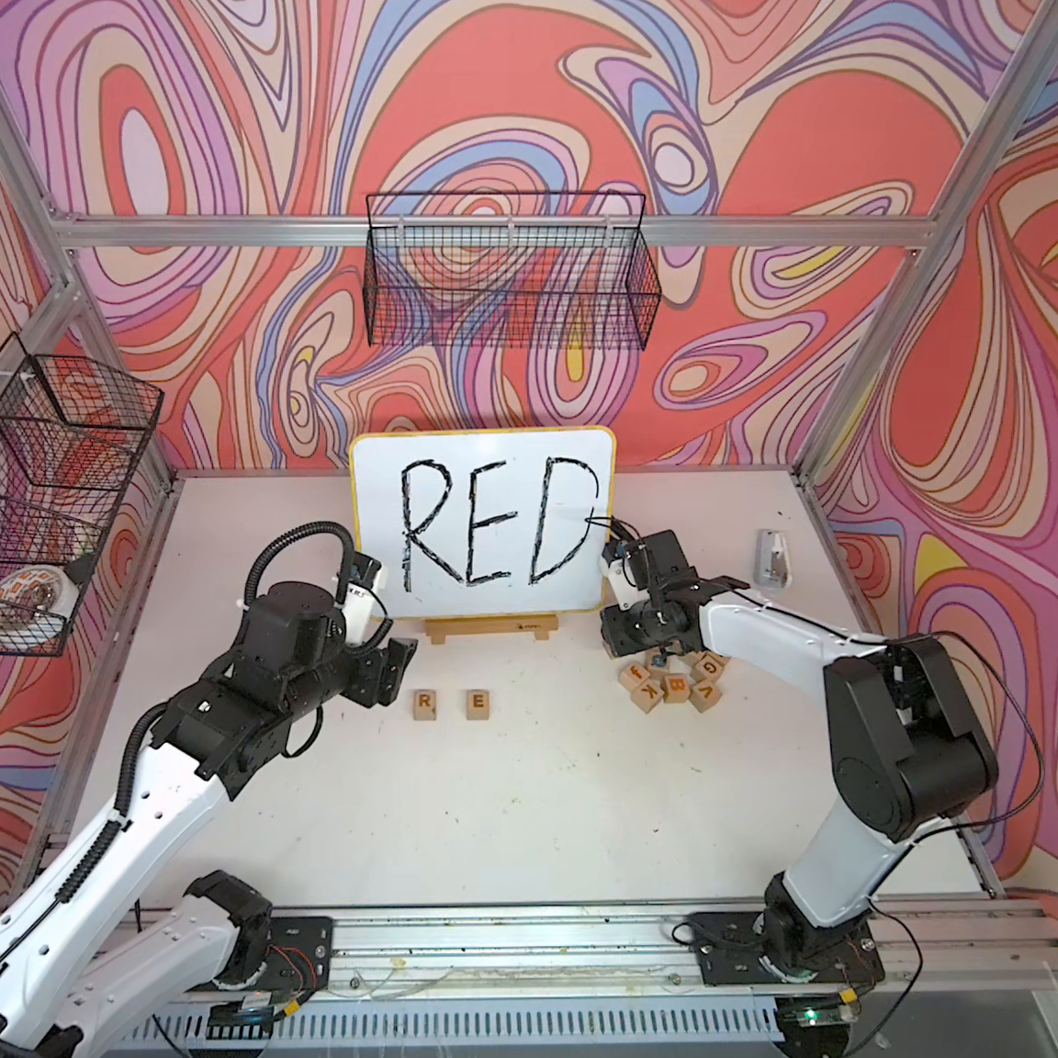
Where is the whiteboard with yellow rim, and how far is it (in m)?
(458, 522), 0.914 m
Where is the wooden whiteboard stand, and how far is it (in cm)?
(437, 629), 96.7 cm
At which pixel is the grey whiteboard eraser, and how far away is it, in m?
(773, 550), 1.086 m
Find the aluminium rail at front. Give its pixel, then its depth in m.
(922, 951), 0.667 m
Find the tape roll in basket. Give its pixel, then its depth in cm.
(48, 587), 72.9 cm
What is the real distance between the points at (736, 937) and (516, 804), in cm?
28.0
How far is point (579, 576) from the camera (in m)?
0.945
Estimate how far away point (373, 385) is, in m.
1.128
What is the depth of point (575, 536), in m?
0.928
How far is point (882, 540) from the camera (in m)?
1.058
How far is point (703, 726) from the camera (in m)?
0.925
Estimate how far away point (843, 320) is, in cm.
104.0
